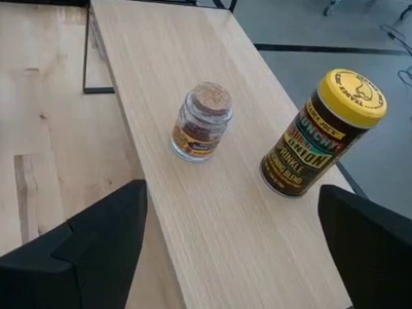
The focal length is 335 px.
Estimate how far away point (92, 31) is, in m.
0.588
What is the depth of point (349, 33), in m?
2.759
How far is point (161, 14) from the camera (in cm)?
42.0
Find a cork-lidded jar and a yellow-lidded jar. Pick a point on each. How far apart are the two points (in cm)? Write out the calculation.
Cork-lidded jar: pixel (202, 122), depth ≈ 25.4 cm
Yellow-lidded jar: pixel (321, 131), depth ≈ 23.8 cm
Gap across the image ≈ 8.5 cm
Depth gap = 25.4 - 23.8 = 1.6 cm
Distance = √(gap across the image² + depth gap²) = √(8.5² + 1.6²) = 8.6 cm
